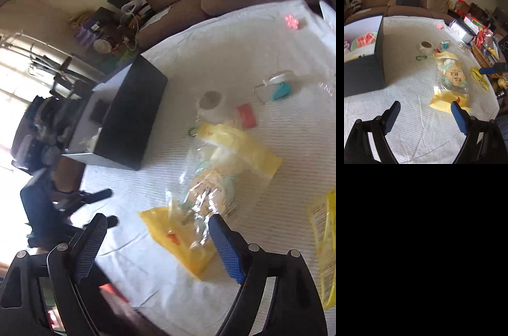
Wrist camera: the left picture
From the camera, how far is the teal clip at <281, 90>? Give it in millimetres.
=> 185 mm
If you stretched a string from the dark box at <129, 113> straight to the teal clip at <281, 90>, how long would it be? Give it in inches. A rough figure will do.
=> 12 in
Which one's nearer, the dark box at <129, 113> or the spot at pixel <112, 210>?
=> The dark box at <129, 113>
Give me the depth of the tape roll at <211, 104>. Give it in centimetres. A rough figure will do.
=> 25 cm
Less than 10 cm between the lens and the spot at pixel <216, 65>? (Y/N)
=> N
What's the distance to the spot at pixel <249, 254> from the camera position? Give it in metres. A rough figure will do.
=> 0.07 m
